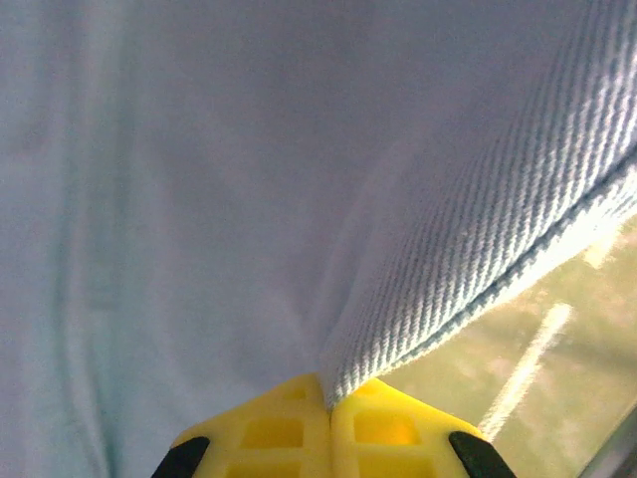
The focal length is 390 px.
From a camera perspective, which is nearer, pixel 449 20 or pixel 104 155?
pixel 449 20

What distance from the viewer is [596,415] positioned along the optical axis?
146 millimetres

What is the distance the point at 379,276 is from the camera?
0.078 meters

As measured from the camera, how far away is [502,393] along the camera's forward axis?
6.12 inches

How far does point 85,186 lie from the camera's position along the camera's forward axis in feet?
0.624

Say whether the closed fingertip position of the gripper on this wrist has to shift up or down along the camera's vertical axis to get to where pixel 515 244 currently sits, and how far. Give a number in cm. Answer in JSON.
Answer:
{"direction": "up", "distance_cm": 3.6}

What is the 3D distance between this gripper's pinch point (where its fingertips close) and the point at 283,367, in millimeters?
94

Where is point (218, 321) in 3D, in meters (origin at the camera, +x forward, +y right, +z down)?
(0.189, -0.050, 0.040)

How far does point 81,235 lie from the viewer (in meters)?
0.199

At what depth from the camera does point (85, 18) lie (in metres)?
0.161

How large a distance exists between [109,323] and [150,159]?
9.9 centimetres

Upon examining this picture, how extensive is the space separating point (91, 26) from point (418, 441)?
193mm

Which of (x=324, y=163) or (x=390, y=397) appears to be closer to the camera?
(x=390, y=397)

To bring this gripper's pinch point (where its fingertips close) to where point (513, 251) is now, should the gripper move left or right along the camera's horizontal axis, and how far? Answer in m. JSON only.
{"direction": "right", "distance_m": 0.029}

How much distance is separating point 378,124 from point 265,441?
0.106 metres

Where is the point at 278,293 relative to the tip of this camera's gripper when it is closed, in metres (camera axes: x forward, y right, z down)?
(0.082, -0.021, -0.012)

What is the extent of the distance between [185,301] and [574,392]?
17.2 centimetres

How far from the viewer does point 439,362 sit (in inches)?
6.30

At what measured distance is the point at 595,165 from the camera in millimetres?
56

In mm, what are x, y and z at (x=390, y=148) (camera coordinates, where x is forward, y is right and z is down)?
(134, 24, -31)

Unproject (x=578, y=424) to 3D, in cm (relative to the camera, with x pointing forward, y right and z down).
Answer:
(14.9, 10.0, 7.2)

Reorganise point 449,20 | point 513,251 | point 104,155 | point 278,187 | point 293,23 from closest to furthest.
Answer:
point 513,251 → point 449,20 → point 293,23 → point 278,187 → point 104,155

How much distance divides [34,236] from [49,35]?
0.100 meters

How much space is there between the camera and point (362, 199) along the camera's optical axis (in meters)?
0.144

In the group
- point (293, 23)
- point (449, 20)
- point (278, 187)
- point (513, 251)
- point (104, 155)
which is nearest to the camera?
point (513, 251)

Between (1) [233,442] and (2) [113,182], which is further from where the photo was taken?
(2) [113,182]

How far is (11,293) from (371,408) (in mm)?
230
